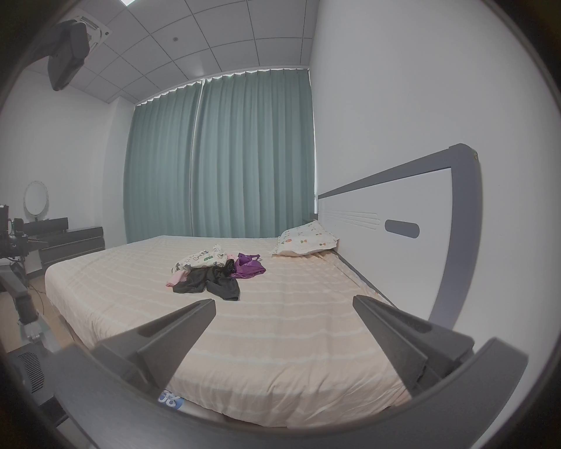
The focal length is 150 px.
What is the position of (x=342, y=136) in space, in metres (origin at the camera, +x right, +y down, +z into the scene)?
(0.404, -0.574, 0.850)

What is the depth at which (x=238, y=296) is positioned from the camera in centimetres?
50.4

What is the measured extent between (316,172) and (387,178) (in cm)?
142.8

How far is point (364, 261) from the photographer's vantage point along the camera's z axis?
1.951ft

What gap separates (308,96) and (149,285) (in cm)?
259.0

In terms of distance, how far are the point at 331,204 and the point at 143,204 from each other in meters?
2.837

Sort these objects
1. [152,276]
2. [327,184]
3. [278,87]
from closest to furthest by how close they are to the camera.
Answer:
[152,276]
[327,184]
[278,87]

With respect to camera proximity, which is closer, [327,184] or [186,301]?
[186,301]

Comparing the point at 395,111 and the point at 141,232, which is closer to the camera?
the point at 395,111

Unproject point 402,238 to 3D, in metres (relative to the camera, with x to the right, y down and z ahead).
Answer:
(0.356, 0.039, 0.365)

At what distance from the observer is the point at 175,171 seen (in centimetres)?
190.5

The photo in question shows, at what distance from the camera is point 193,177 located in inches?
74.91

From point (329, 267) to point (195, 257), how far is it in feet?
2.265

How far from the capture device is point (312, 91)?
1664mm

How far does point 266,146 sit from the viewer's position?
1843 mm

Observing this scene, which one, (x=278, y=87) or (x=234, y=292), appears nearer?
(x=234, y=292)

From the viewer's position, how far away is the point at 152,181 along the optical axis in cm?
192.8

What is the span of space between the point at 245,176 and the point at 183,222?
1147mm

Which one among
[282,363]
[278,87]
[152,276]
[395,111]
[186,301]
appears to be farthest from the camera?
[278,87]

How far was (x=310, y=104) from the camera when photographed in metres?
1.730

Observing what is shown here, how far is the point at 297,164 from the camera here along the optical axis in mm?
1867

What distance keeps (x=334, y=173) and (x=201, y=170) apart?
1769 mm

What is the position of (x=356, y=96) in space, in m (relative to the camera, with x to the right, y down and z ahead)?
(0.390, -0.656, 0.575)
